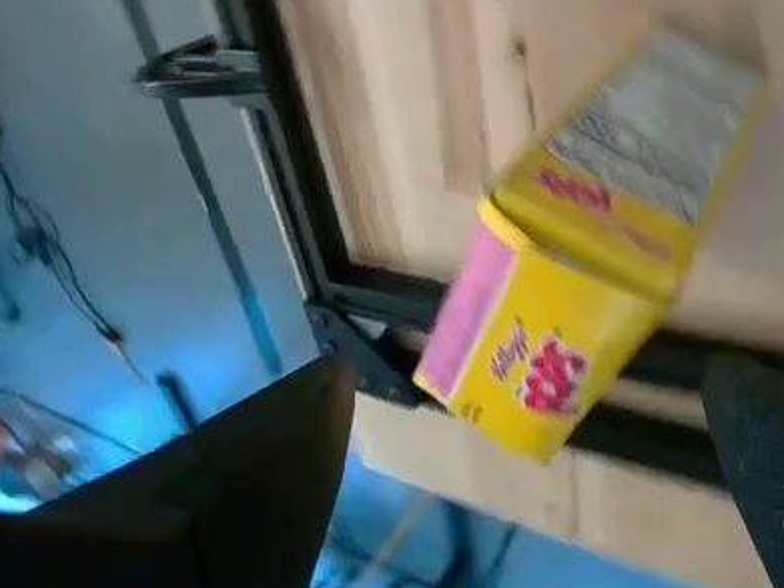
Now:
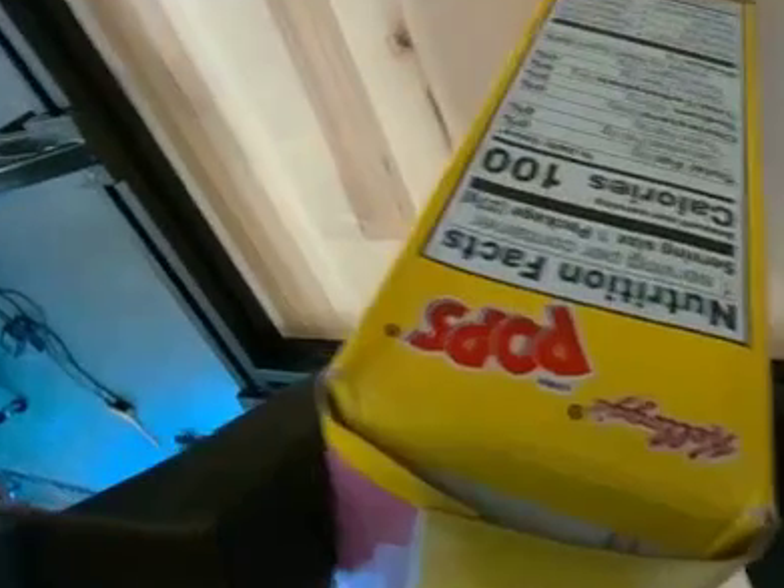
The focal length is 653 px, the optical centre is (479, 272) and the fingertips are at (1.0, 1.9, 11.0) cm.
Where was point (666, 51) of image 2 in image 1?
[701, 88]
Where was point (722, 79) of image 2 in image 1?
[731, 111]
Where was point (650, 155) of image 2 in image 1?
[672, 139]
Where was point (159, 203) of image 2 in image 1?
[292, 131]
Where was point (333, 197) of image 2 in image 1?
[430, 153]
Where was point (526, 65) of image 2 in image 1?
[613, 76]
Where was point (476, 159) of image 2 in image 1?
[577, 116]
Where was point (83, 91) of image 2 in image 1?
[262, 35]
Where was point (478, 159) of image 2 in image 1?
[578, 117]
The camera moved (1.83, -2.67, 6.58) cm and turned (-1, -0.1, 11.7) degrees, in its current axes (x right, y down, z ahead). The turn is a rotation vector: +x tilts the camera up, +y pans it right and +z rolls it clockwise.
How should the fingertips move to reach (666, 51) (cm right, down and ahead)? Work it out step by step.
In image 1: (701, 88)
Lens distortion: small, but the point shifts too little to triangulate reliably
Depth ≈ 11.7 cm
Right of the camera = (x - centre x) * depth / focal length = (666 - 479) * 11.7 / 653 = 3.4 cm
Down from the camera = (y - centre y) * depth / focal length = (51 - 272) * 11.7 / 653 = -4.0 cm
From the fingertips = (right, down, depth) - fingertips = (3.4, -4.0, 11.7) - (1.0, 1.9, 11.0) = (2.4, -5.9, 0.7) cm
If I closed now, would that point be between the fingertips? no
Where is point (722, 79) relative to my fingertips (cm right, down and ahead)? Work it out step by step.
In image 1: (731, 111)
Lens distortion: small, but the point shifts too little to triangulate reliably
Depth ≈ 11.3 cm
Right of the camera = (x - centre x) * depth / focal length = (722 - 479) * 11.3 / 653 = 4.2 cm
Down from the camera = (y - centre y) * depth / focal length = (79 - 272) * 11.3 / 653 = -3.3 cm
From the fingertips = (right, down, depth) - fingertips = (4.2, -3.3, 11.3) - (1.0, 1.9, 11.0) = (3.2, -5.2, 0.3) cm
If I closed now, would that point be between the fingertips? no
